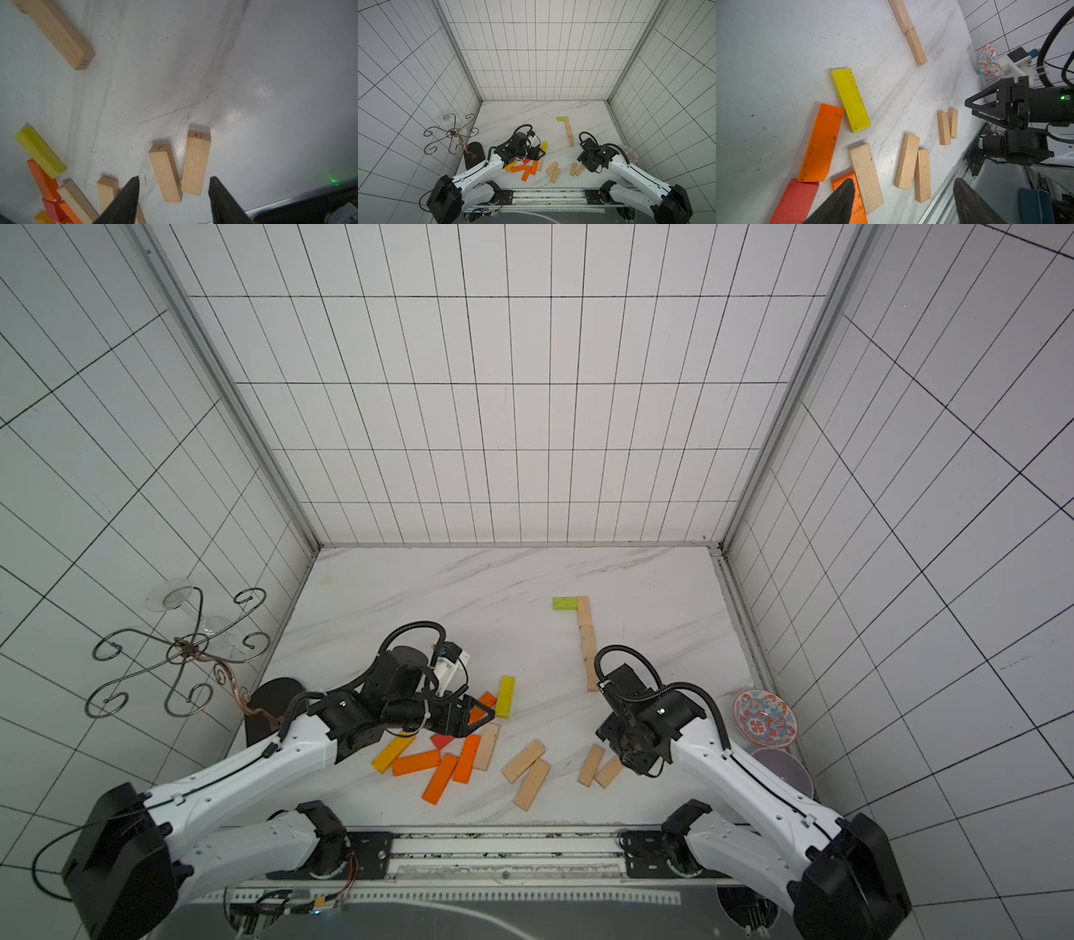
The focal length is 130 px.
Report the yellow block located at (851, 101)'s offset above or below the gripper's aim line in the gripper's own frame. Use a full sentence. Answer: In the eye-in-hand camera, the up/down gap between the gripper's aim and the yellow block located at (851, 101) is 18 mm up.
how much left or right till im lined up with the yellow block located at (851, 101)
Use a full sentence. Answer: The arm's lateral step to align the jaws with the yellow block located at (851, 101) is 73 mm to the left.
What is the distance between the camera and the yellow block located at (851, 101)? Use a full sentence. Answer: Relative to the camera, the yellow block located at (851, 101) sits at a depth of 185 mm.
